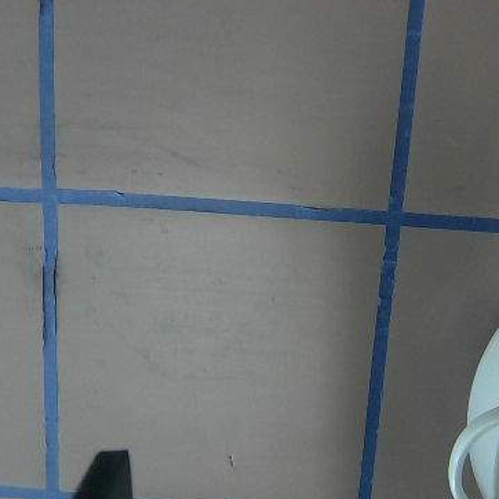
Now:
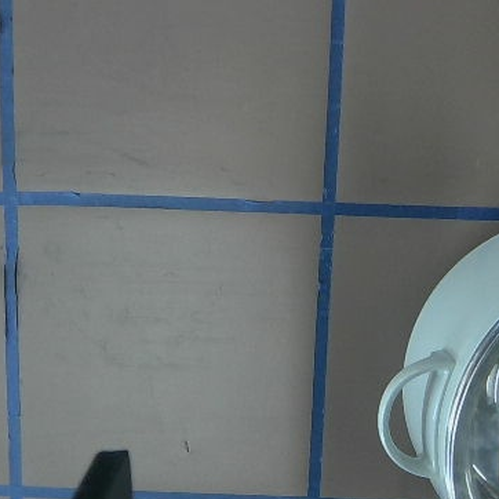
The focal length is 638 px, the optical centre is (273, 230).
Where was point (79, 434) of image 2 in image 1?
[118, 443]
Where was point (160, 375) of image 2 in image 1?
[205, 387]
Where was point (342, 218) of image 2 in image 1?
[409, 229]
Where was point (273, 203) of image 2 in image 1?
[334, 210]
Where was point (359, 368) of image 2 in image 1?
[418, 390]
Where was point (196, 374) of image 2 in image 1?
[243, 387]
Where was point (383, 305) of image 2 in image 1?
[449, 324]
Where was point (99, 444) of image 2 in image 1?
[139, 454]
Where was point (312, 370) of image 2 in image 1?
[367, 389]
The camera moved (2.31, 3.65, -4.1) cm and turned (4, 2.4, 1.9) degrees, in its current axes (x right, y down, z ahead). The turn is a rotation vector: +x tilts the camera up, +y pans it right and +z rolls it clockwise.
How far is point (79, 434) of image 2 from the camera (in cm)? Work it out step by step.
In image 1: (118, 443)
Lens distortion: small
Without the rotation = (118, 443) rotated by (-4, -2.4, -1.9) degrees = (93, 502)
Parallax in y = 502 − 434 = 68 px
Pixels from centre = 502 − 230 = 272 px
Depth = (focal length × move down − pixels from centre × move ahead) / parallax = (638 × 3.65 − 272 × (-4.1)) / 68 = (2328.7 − (-1115.2)) / 68 = 3443.9 / 68 = 50.6 cm
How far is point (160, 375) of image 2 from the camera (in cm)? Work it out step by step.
In image 1: (205, 387)
Lens distortion: small
Without the rotation = (205, 387) rotated by (-4, -2.4, -1.9) degrees = (182, 439)
Parallax in y = 439 − 375 = 64 px
Pixels from centre = 439 − 230 = 209 px
Depth = (focal length × move down − pixels from centre × move ahead) / parallax = (638 × 3.65 − 209 × (-4.1)) / 64 = (2328.7 − (-856.9)) / 64 = 3185.6 / 64 = 49.8 cm
